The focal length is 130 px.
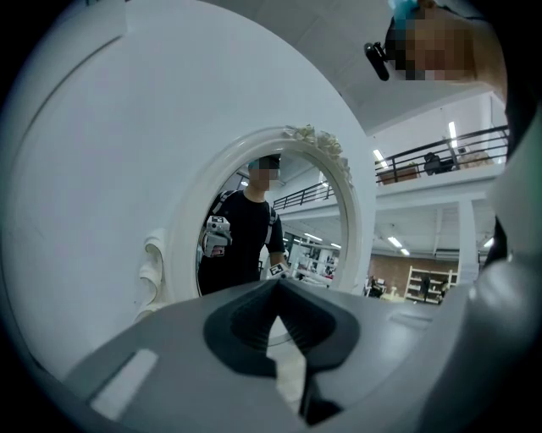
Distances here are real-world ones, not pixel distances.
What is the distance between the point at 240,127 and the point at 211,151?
3.54 inches

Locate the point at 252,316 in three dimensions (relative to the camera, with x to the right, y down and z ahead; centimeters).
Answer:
(-1.4, 6.9, 7.3)

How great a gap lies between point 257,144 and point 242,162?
0.06m

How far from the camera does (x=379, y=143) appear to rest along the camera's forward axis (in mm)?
3248

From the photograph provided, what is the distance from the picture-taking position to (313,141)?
1.068 ft

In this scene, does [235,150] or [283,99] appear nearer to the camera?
[235,150]

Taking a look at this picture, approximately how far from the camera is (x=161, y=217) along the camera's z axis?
0.606ft

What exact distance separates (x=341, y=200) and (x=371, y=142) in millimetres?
5020

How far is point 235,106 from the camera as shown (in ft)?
0.80

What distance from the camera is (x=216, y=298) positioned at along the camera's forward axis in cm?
6.9

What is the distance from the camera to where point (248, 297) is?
76 mm

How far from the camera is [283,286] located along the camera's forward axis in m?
0.10

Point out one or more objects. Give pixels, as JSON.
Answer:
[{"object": "mirror", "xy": [188, 254]}]

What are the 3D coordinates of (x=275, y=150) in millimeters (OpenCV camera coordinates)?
(5, -160, 294)

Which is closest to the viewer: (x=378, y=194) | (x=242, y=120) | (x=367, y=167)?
(x=242, y=120)

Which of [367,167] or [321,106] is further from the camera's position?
[367,167]

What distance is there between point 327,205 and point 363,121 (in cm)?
279.2

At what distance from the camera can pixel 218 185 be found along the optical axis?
219mm
